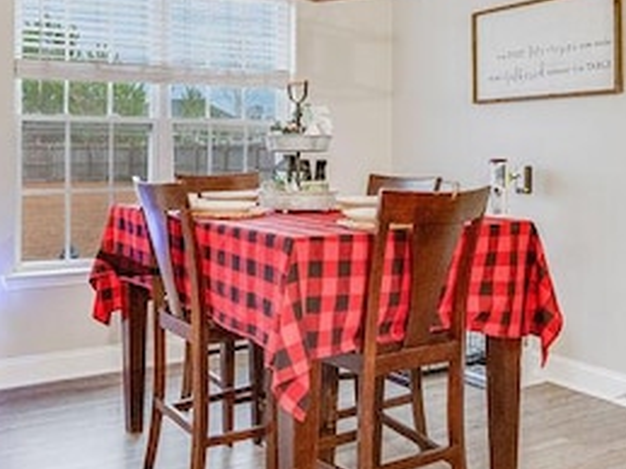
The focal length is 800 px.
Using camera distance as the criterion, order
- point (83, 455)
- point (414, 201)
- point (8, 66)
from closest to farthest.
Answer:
point (414, 201) → point (83, 455) → point (8, 66)

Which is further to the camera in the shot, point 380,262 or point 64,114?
point 64,114

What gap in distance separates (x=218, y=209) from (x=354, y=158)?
7.76 feet

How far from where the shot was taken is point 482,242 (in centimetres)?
254

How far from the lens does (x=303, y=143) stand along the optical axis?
2.76 m

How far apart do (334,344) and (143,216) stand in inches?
41.6

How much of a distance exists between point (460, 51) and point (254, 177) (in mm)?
1529

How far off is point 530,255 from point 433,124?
2.21 m

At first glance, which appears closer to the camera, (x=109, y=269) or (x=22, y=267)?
(x=109, y=269)

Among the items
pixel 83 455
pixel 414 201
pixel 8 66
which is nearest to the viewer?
pixel 414 201

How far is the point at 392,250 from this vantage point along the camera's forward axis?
229 cm

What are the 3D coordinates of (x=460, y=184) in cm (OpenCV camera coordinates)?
(83, -29, 456)

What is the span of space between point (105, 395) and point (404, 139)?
2346 mm

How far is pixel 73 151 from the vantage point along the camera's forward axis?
4.06 m

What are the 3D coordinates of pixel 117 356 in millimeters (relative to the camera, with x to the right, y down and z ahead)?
(-1019, 619, 4239)

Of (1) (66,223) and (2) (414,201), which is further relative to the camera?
(1) (66,223)

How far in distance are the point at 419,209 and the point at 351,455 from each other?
136cm

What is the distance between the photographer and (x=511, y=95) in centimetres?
417

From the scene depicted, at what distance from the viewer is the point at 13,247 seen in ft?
12.9

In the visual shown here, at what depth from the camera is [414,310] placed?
235 centimetres

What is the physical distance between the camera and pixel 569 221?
13.0ft

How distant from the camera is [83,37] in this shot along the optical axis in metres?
4.00

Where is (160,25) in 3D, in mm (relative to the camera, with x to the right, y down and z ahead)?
(-820, -1127, 4204)
